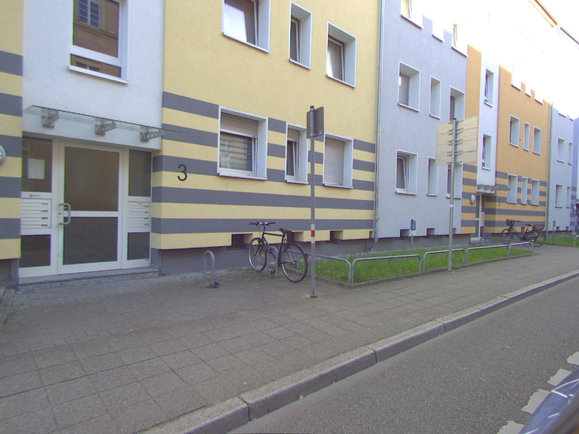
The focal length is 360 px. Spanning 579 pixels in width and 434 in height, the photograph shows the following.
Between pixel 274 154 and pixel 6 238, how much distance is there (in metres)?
5.22

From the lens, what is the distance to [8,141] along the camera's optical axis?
190 inches

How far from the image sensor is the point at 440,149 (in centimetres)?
907

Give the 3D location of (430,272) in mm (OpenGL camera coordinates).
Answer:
(3111, -1188, -8101)

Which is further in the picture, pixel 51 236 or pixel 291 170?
pixel 291 170

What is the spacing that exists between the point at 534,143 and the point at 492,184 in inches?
223

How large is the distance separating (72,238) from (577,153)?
29.3 metres

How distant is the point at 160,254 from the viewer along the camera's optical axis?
658cm

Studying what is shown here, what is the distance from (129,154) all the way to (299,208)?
410cm

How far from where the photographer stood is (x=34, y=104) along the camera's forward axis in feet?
16.7

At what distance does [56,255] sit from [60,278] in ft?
1.57

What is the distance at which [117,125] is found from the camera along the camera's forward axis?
19.3 ft

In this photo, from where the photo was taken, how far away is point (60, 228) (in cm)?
571

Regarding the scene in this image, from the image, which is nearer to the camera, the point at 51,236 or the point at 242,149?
the point at 51,236

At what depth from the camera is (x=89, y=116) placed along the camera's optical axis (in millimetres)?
5464

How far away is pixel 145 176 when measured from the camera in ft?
21.8

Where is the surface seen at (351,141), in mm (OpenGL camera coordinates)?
(1756, 2084, -10293)

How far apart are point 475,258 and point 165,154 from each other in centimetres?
868

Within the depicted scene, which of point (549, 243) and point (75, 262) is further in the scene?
point (549, 243)

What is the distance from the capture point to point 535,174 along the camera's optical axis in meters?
19.9

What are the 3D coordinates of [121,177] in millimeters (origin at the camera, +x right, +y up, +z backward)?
(-3037, 685, -6336)

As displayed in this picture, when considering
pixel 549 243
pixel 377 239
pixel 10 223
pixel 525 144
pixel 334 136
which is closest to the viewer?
pixel 10 223

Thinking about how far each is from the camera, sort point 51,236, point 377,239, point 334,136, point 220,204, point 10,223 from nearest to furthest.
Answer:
point 10,223 → point 51,236 → point 220,204 → point 334,136 → point 377,239
